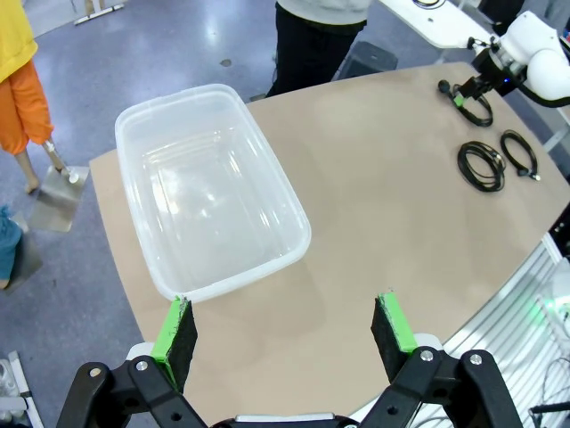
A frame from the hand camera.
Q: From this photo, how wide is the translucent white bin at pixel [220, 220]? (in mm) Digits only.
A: 212
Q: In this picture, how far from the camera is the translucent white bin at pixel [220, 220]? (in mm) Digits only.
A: 516
